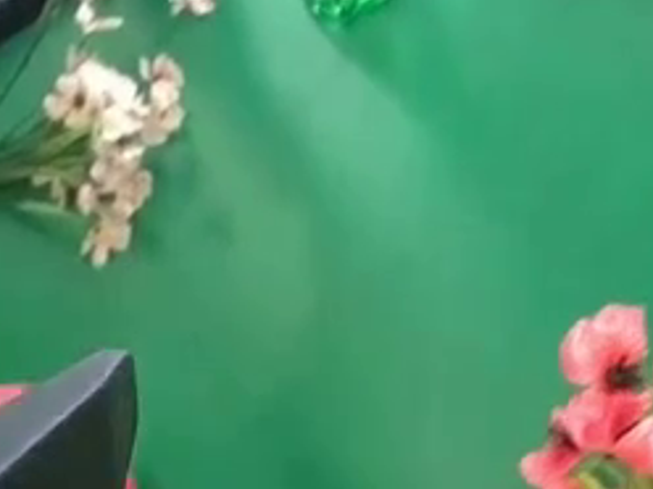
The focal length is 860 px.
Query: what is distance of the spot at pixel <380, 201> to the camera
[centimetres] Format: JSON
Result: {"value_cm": 40.2}
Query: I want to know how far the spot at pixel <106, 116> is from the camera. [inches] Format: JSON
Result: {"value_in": 20.6}
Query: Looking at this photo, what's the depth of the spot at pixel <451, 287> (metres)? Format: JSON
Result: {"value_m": 0.359}
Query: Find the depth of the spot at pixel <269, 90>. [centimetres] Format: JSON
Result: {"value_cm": 48.4}
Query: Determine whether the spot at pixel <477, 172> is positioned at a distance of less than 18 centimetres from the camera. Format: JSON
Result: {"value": false}
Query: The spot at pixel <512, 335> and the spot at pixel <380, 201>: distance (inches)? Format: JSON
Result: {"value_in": 3.9}
